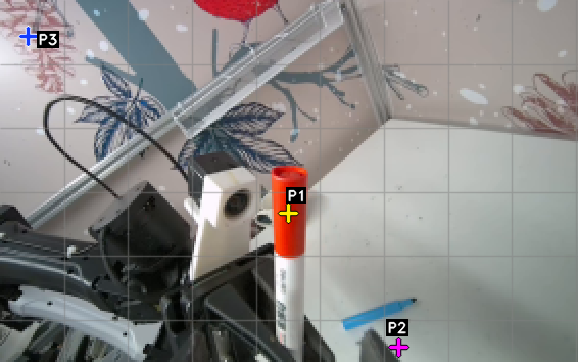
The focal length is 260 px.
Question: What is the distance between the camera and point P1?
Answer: 111 millimetres

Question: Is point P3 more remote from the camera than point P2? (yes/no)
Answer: yes

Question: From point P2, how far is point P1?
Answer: 360 millimetres

